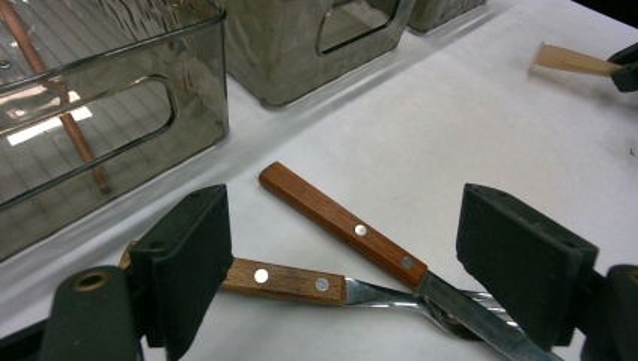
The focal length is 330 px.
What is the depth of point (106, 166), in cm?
14.3
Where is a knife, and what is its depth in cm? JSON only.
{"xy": [280, 181], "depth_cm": 17.7}
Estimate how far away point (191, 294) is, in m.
0.07
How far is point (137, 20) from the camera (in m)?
0.21
